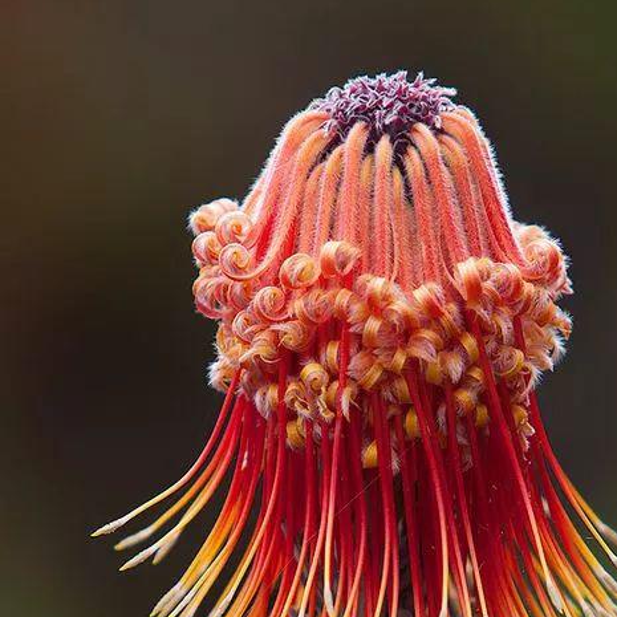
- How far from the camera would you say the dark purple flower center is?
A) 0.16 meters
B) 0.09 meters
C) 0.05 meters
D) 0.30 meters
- D)
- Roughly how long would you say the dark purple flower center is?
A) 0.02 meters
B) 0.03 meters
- A)
